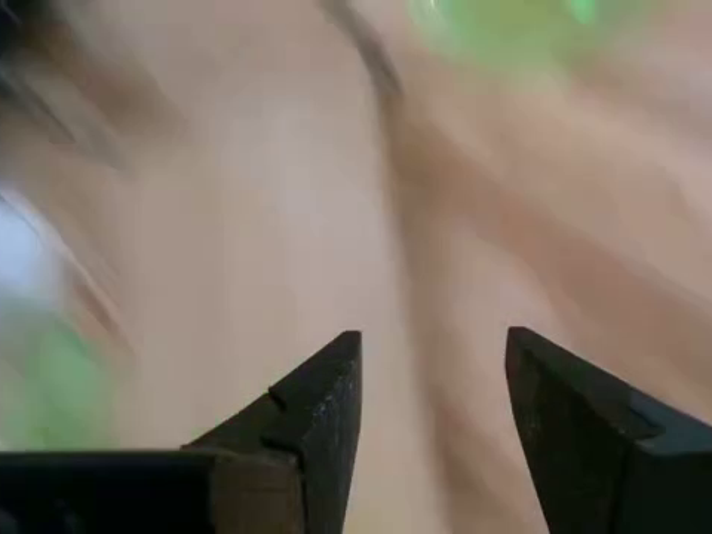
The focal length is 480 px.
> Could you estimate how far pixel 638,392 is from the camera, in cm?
Pixel 638,392 sits about 7.1 cm away.
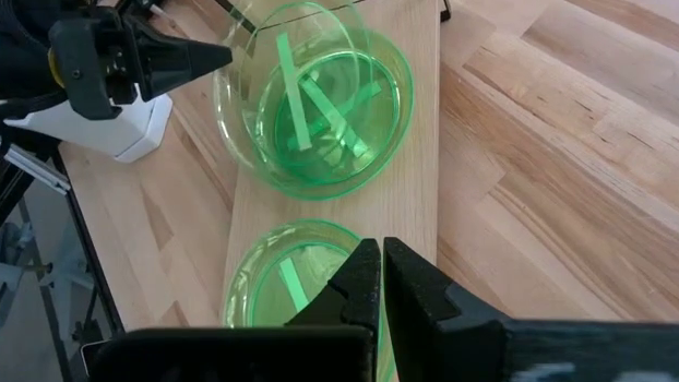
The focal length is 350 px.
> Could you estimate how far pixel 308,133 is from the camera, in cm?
Pixel 308,133 sits about 32.4 cm away.
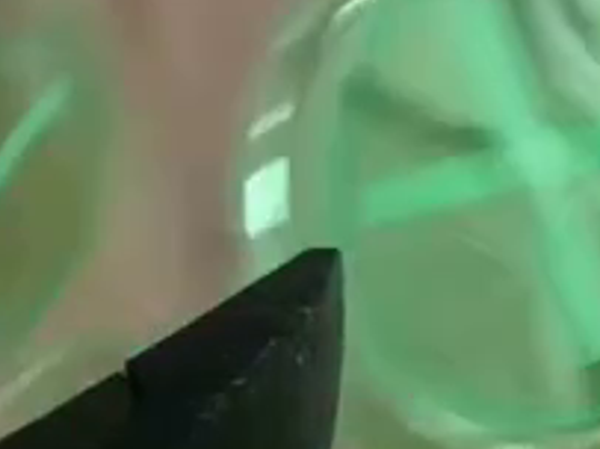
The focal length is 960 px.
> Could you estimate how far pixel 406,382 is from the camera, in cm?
Pixel 406,382 sits about 23.7 cm away.
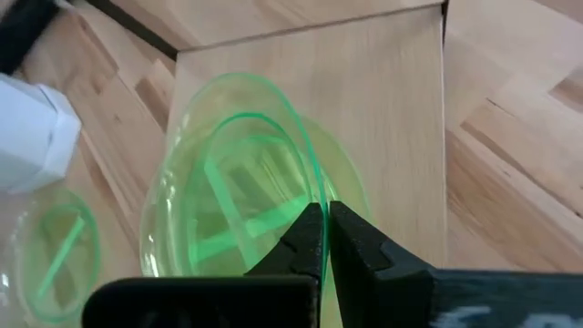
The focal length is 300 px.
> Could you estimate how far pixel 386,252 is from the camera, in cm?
Pixel 386,252 sits about 6.7 cm away.
